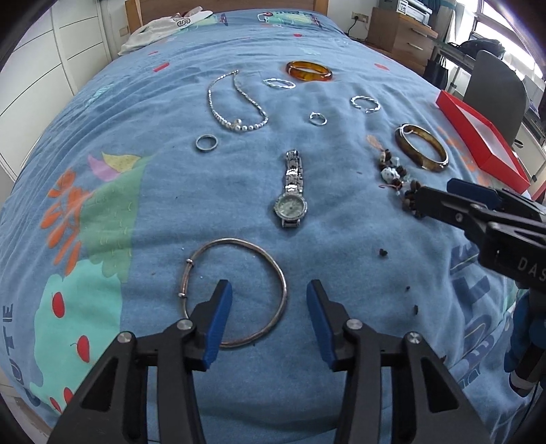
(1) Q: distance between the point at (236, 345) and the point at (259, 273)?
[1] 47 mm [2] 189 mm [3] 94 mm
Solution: 1
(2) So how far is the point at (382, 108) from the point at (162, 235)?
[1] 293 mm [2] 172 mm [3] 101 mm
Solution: 1
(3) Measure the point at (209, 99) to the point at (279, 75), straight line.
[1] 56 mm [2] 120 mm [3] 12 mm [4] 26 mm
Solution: 2
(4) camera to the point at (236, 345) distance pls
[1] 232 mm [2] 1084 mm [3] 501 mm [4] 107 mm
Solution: 4
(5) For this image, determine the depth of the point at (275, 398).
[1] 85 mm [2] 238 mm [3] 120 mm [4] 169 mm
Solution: 1
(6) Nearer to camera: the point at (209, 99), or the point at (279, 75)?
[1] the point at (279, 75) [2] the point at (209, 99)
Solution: 2
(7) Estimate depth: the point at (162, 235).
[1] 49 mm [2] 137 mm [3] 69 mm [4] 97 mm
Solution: 2
